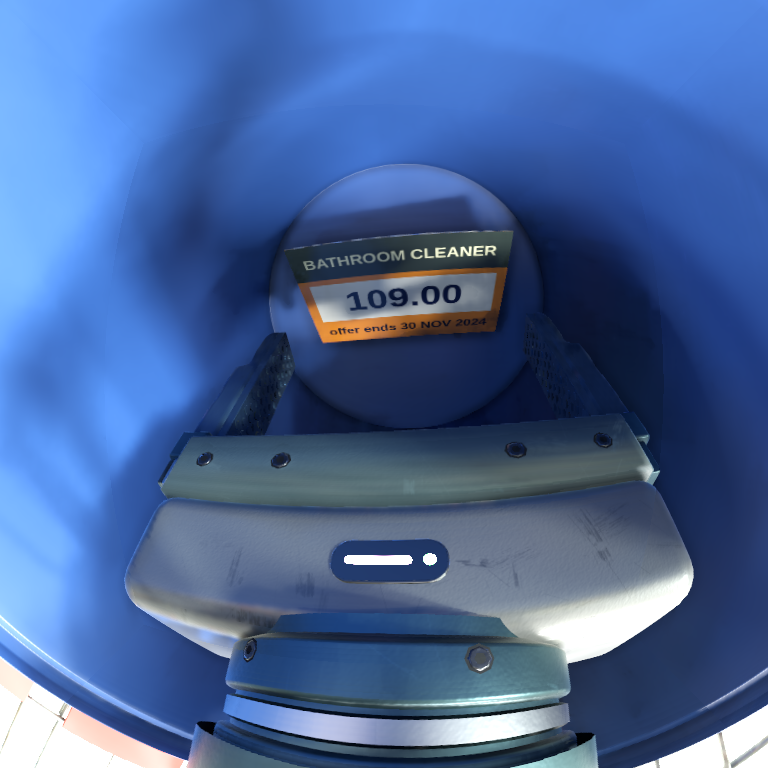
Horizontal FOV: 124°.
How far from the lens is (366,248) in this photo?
0.146m

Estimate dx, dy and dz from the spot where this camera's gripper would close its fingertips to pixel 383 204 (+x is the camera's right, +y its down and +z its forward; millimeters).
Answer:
(-10, -75, 10)

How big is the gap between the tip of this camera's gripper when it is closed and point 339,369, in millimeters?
69

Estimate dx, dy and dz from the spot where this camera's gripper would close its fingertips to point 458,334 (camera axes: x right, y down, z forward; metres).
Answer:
(0.033, -0.008, 0.041)

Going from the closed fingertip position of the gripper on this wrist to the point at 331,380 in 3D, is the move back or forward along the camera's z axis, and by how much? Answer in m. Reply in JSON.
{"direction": "forward", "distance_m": 0.060}

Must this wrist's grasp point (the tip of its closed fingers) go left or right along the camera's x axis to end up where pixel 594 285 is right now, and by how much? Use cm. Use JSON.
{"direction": "right", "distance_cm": 8.1}

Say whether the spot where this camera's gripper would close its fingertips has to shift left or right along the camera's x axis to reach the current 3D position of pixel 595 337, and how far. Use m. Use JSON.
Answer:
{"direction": "right", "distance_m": 0.086}

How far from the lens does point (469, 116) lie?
8.9cm

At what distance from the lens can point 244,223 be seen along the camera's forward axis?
0.135 metres

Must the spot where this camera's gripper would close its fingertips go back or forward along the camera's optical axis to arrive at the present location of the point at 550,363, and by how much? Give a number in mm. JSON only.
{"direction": "back", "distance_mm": 38}

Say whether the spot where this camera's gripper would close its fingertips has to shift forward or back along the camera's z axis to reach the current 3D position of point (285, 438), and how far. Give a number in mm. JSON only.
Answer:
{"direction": "back", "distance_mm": 81}

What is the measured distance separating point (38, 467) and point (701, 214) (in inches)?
7.28

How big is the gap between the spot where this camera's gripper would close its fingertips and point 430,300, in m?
0.028

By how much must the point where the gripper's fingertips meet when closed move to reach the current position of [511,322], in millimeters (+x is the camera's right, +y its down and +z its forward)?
(65, -15, 35)

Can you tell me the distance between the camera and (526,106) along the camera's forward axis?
2.74 inches

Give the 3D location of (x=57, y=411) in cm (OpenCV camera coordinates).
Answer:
(-9.4, 0.8, 7.2)

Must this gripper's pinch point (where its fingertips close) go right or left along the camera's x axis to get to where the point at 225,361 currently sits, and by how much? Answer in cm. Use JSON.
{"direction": "left", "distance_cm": 8.8}

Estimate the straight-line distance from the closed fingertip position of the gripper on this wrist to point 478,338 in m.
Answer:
0.062

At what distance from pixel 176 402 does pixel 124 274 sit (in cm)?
6.0

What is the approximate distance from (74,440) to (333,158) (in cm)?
14.6
